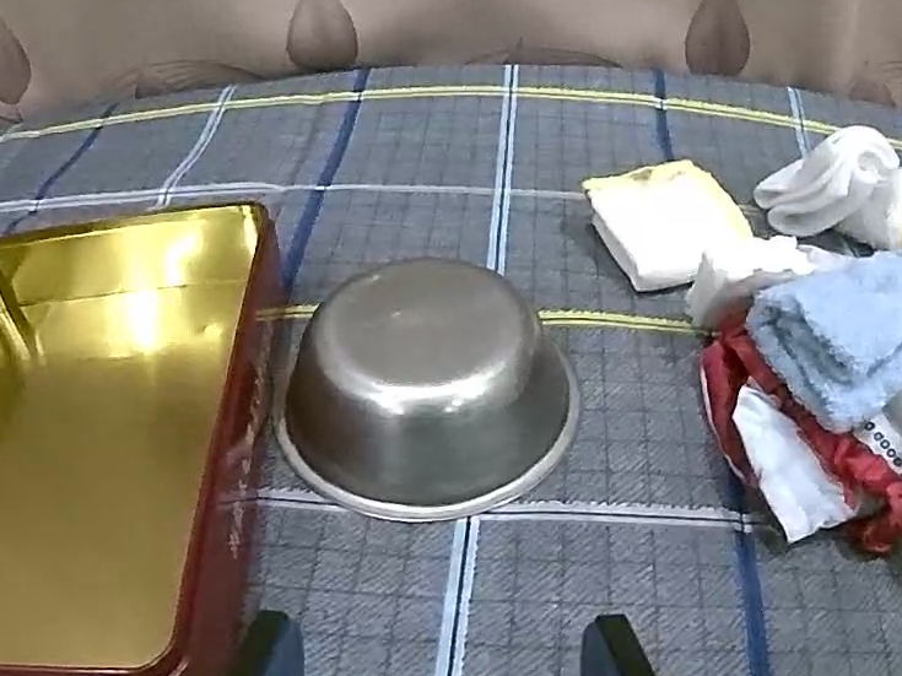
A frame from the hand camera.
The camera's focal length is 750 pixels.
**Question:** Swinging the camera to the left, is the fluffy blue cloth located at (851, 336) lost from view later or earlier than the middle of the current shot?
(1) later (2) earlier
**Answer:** (2)

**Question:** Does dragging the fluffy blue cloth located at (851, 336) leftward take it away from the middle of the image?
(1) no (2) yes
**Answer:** (1)

